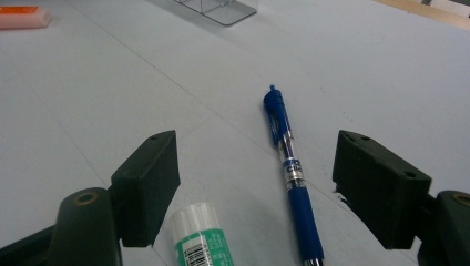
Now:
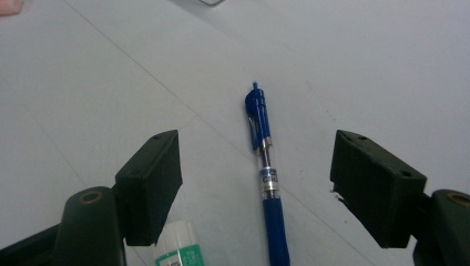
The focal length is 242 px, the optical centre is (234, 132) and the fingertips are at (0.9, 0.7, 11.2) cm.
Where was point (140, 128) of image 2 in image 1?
[158, 123]
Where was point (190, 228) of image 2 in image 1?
[214, 212]
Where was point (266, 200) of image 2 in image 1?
[291, 189]
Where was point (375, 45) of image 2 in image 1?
[381, 59]
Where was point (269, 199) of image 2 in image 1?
[294, 189]
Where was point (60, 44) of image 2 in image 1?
[82, 52]
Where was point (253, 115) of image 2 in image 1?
[272, 113]
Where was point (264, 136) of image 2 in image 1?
[285, 131]
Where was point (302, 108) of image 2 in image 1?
[319, 109]
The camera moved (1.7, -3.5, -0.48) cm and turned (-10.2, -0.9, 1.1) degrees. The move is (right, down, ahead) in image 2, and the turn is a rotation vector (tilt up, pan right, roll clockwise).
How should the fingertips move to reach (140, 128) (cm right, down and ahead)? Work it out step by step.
Match in image 1: (158, 123)
Lens distortion: small
With the camera's turn undone = (158, 123) rotated by (10.2, 0.9, -1.1) degrees = (160, 81)
Disparity in y = 81 - 128 = -47 px
Pixels from centre = 81 - 132 = -51 px
Depth = (focal length * move down - pixels from centre * move ahead) / disparity = (242 * (-3.5) - (-51) * (-0.48)) / (-47) = (-847 - 24.48) / (-47) = -871.48 / (-47) = 18.5 cm
Right of the camera = (x - centre x) * depth / focal length = (140 - 234) * 18.5 / 242 = -7.2 cm
Down from the camera = (y - centre y) * depth / focal length = (128 - 132) * 18.5 / 242 = -0.3 cm
From the fingertips = (right, down, depth) - fingertips = (-7.2, -0.3, 18.5) - (0.9, 0.7, 11.2) = (-8.1, -1.0, 7.3) cm
Would closing now pinch that exact spot? no
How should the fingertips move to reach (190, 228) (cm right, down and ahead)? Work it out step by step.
Match in image 1: (214, 212)
Lens distortion: small
With the camera's turn undone = (214, 212) rotated by (10.2, 0.9, -1.1) degrees = (220, 167)
Disparity in y = 167 - 228 = -61 px
Pixels from centre = 167 - 132 = 35 px
Depth = (focal length * move down - pixels from centre * move ahead) / disparity = (242 * (-3.5) - 35 * (-0.48)) / (-61) = (-847 - (-16.8)) / (-61) = -830.2 / (-61) = 13.6 cm
Right of the camera = (x - centre x) * depth / focal length = (190 - 234) * 13.6 / 242 = -2.5 cm
Down from the camera = (y - centre y) * depth / focal length = (228 - 132) * 13.6 / 242 = 5.4 cm
From the fingertips = (right, down, depth) - fingertips = (-2.5, 5.4, 13.6) - (0.9, 0.7, 11.2) = (-3.4, 4.7, 2.4) cm
Would closing now pinch that exact spot? no
